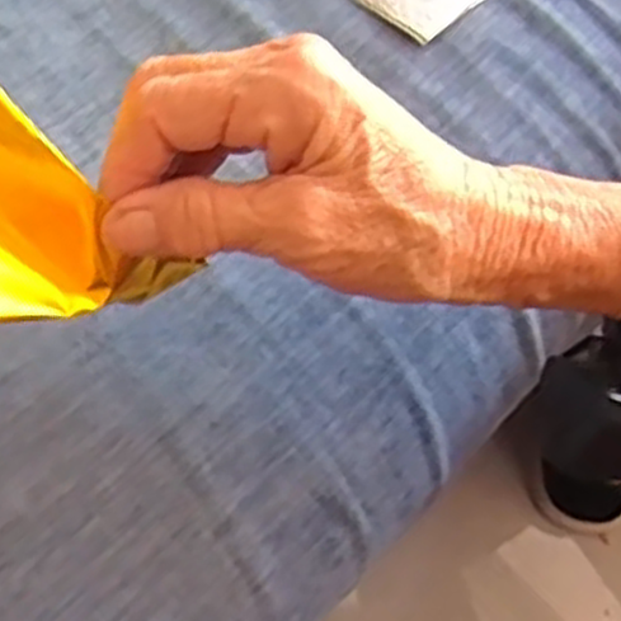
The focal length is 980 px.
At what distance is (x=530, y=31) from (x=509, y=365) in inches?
5.67

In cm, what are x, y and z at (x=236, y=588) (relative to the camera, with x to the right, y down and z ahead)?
(-2.5, 9.1, 33.8)

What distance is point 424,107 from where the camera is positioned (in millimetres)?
404

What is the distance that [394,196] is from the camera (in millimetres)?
268

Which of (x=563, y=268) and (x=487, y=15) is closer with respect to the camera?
(x=563, y=268)

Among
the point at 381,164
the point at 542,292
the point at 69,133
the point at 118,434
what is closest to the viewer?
the point at 381,164

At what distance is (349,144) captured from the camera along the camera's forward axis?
10.33 inches

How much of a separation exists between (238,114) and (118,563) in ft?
0.505

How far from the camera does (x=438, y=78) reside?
0.410 m

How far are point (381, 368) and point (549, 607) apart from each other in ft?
1.450

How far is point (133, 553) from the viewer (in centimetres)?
32.7

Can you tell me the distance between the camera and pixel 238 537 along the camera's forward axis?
0.338 meters

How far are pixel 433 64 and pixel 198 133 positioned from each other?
17.6 cm

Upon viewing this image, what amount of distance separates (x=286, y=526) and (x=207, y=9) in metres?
0.220

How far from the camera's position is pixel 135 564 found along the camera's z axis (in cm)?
32.6

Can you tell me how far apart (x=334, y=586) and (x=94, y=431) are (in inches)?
4.05

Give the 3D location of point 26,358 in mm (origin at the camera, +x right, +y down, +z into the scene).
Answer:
(-101, 17, 346)

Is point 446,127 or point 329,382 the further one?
point 446,127

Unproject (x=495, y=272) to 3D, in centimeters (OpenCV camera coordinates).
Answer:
(5.2, -1.1, 28.6)

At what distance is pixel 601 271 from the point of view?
0.293m

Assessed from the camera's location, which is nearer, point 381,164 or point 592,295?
point 381,164

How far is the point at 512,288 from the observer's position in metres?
0.293

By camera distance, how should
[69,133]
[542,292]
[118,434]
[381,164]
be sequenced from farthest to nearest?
[69,133] → [118,434] → [542,292] → [381,164]
